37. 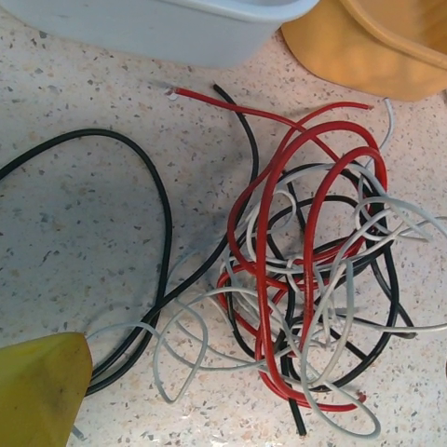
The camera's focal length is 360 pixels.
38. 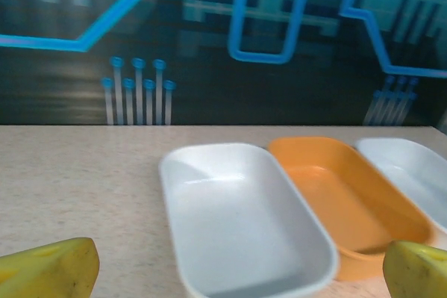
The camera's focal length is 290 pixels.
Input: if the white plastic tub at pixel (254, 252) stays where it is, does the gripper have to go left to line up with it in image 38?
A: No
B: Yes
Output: A
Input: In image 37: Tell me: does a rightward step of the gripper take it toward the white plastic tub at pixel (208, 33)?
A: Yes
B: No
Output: B
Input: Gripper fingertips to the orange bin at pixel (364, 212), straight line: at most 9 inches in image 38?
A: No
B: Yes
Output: A
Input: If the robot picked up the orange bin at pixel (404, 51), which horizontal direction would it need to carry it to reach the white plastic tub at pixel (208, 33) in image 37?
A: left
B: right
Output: A
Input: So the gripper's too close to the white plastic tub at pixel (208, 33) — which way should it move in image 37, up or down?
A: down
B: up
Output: A
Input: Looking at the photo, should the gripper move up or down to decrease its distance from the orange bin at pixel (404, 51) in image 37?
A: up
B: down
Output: A
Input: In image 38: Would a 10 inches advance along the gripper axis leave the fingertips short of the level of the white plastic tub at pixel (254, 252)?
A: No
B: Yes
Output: A
